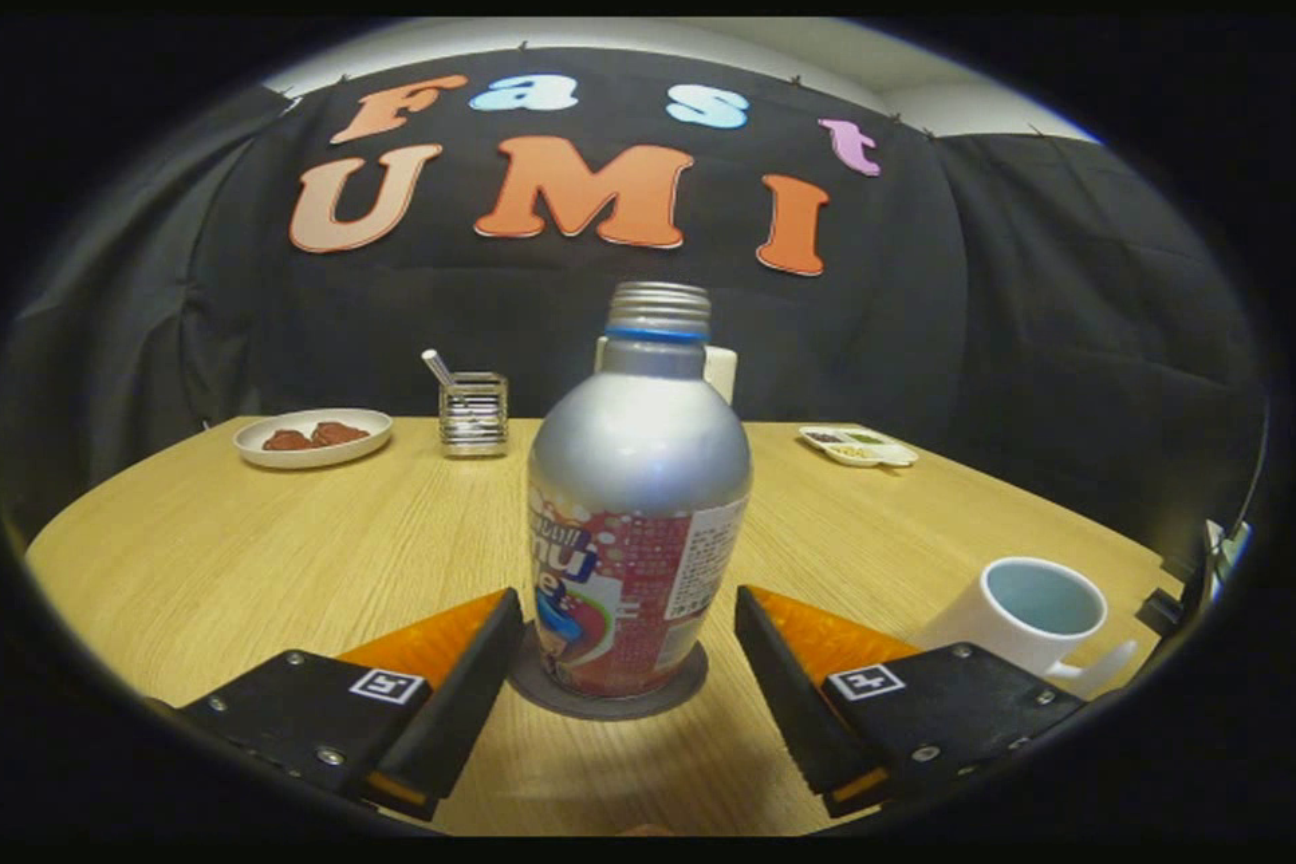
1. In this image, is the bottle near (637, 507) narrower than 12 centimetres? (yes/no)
Yes.
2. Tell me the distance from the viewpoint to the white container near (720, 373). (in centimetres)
Around 39.3 centimetres.
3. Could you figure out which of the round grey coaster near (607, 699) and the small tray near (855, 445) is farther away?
The small tray.
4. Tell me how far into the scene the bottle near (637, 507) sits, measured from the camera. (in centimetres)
Around 9.8 centimetres.
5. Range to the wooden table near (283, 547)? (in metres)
Around 0.212 metres.
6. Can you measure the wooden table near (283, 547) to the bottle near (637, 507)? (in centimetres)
Around 24.1 centimetres.
